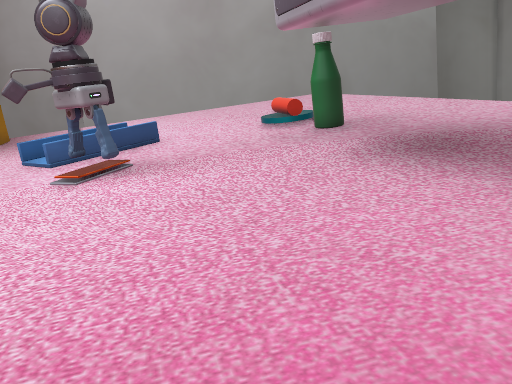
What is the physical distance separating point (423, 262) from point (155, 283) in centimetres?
16.4

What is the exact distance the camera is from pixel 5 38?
2573 mm

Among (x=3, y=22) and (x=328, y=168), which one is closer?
(x=328, y=168)

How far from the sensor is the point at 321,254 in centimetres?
30.1

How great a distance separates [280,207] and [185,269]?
13.3cm

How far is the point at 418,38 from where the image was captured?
2.895 metres

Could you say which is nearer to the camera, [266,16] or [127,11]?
[127,11]

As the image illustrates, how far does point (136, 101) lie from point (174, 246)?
2.349 m

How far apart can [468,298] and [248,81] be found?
2.560m

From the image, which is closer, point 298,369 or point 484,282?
point 298,369

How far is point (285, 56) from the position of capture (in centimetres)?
270.8

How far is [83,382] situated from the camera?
20.0cm

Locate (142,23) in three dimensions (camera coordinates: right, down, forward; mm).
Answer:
(-610, -905, 2475)

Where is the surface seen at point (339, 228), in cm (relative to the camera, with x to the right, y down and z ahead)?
(6.2, 2.7, 34.3)

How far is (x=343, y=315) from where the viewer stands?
226 mm

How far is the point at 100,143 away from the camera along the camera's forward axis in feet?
2.121

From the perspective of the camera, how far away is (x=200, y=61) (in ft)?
8.509

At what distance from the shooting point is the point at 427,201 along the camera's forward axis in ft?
1.239

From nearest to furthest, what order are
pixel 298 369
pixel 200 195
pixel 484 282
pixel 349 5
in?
pixel 298 369, pixel 484 282, pixel 349 5, pixel 200 195

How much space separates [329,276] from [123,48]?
2.475m

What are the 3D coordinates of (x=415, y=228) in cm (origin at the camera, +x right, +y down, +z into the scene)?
(11.2, 2.6, 32.4)

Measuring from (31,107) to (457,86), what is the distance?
2869 millimetres

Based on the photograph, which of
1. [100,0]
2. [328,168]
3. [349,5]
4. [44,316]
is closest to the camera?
[44,316]
